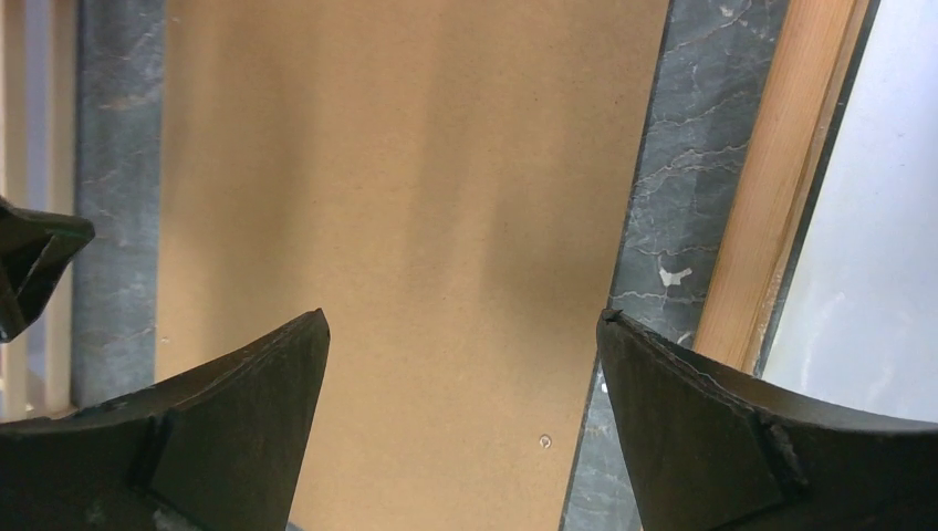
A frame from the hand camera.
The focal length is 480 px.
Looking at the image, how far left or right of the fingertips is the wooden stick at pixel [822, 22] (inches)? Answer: 4 in to the right
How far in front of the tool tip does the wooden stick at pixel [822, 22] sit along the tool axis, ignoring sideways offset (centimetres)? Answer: 6 cm
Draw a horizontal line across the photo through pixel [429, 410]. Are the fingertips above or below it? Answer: above
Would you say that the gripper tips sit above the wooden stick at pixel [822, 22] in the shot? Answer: no
